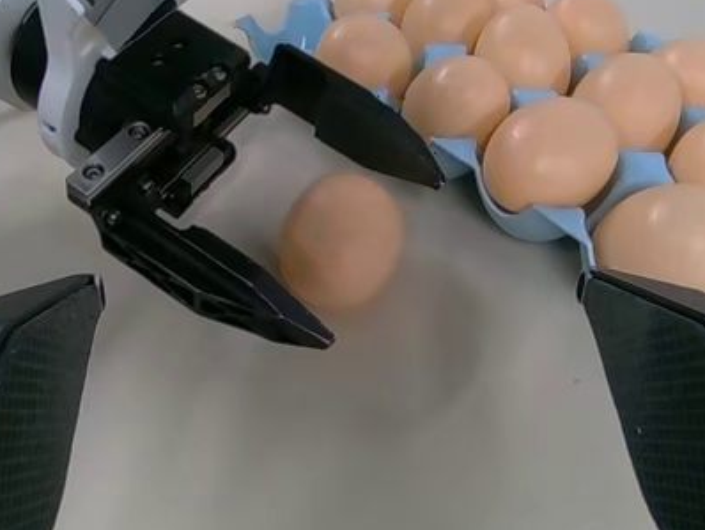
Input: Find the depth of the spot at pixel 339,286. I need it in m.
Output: 0.232 metres
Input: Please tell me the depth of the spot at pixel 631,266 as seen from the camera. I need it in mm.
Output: 221 millimetres
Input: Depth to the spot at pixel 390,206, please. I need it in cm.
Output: 23.8 centimetres
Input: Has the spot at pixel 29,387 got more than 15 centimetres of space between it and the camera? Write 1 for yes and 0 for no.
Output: 0
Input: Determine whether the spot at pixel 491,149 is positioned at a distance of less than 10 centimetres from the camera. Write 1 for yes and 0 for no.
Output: 0
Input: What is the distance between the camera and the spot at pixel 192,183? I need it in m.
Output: 0.222 metres
